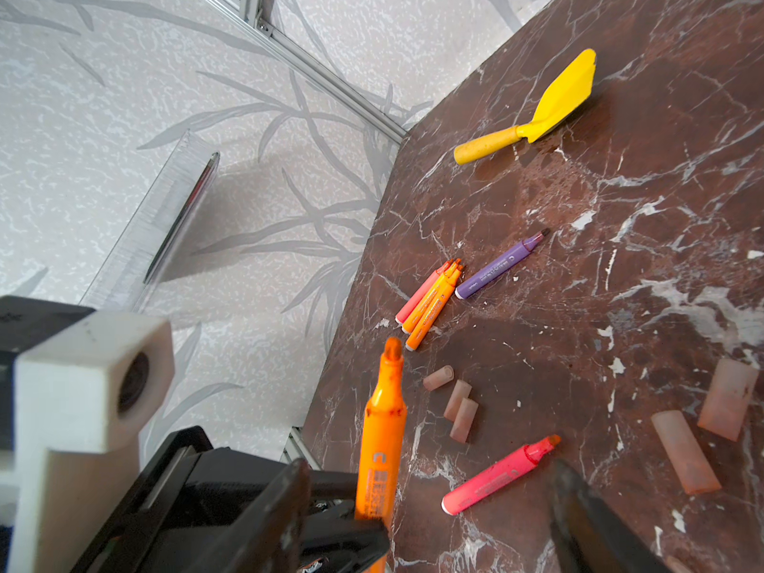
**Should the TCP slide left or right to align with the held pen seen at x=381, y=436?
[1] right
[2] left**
[2] left

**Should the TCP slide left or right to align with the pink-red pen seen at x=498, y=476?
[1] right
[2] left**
[1] right

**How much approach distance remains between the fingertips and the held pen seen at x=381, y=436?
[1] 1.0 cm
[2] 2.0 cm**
[2] 2.0 cm

